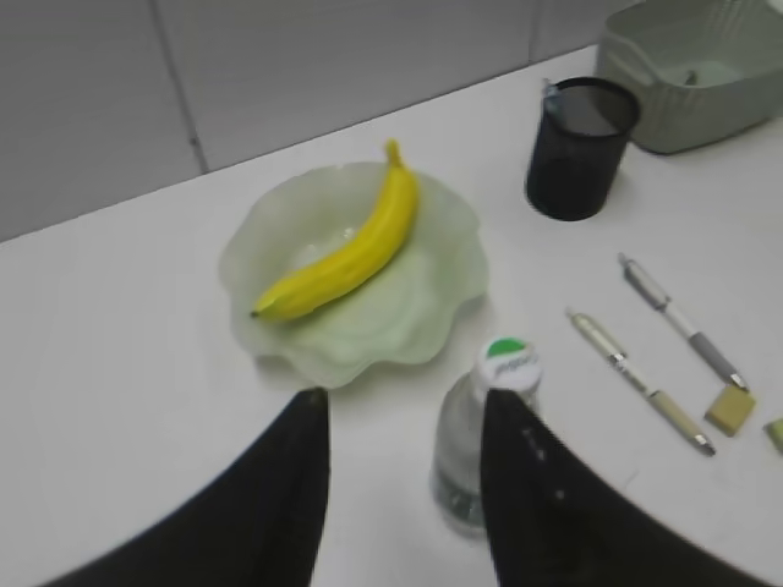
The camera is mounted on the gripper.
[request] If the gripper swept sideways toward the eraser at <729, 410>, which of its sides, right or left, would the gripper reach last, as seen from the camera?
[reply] right
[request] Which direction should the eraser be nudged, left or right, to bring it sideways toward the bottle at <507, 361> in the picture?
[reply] left
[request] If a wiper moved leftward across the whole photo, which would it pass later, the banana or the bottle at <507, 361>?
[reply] the banana
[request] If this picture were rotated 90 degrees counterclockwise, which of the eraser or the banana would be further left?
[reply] the banana
